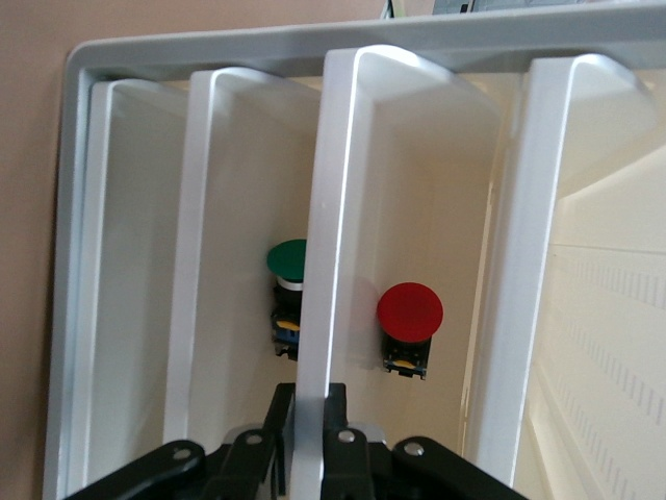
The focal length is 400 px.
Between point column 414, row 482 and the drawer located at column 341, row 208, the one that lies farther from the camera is the drawer located at column 341, row 208.
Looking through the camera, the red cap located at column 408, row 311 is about 25.2 centimetres away.
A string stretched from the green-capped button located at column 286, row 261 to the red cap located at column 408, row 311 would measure 8.2 centimetres.
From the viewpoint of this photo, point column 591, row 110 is 15.5 centimetres away.
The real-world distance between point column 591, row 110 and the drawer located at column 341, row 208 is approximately 10.5 centimetres.
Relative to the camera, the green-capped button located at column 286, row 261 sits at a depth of 23.8 centimetres.
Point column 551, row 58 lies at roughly 12.3 centimetres from the camera.
